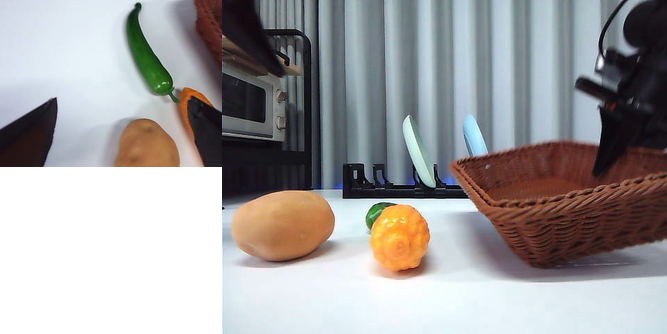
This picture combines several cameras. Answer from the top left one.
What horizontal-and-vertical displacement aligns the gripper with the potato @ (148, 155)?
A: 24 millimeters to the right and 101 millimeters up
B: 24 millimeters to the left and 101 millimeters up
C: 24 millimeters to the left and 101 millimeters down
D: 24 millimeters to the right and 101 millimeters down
D: 24 millimeters to the right and 101 millimeters down
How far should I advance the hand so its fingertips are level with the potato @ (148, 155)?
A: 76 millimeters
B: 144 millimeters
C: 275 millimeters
A: 76 millimeters
